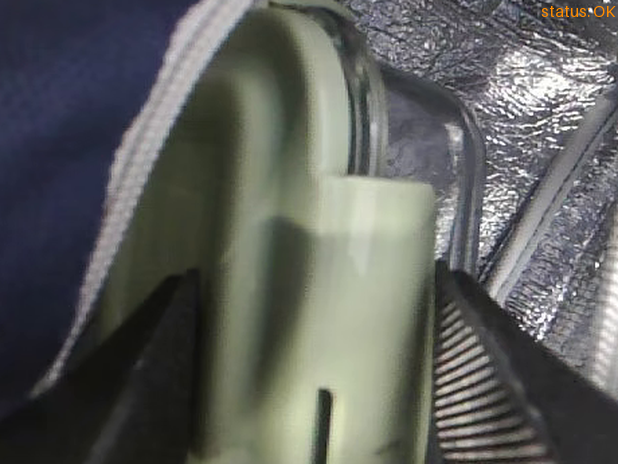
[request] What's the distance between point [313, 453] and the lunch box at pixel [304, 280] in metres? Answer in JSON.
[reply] {"result_m": 0.025}
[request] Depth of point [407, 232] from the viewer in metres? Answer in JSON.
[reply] {"result_m": 0.103}
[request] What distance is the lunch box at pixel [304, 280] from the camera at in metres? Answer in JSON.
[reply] {"result_m": 0.101}
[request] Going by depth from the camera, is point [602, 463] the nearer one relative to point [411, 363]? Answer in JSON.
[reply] {"result": true}
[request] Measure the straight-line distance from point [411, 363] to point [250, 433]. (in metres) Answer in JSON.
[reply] {"result_m": 0.027}
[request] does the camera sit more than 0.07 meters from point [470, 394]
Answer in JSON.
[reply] {"result": true}
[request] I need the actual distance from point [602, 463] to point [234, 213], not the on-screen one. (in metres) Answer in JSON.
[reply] {"result_m": 0.065}
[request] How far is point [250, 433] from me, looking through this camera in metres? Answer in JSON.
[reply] {"result_m": 0.105}
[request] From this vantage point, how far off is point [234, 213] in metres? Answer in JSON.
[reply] {"result_m": 0.109}
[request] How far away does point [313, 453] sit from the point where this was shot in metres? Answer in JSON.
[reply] {"result_m": 0.102}
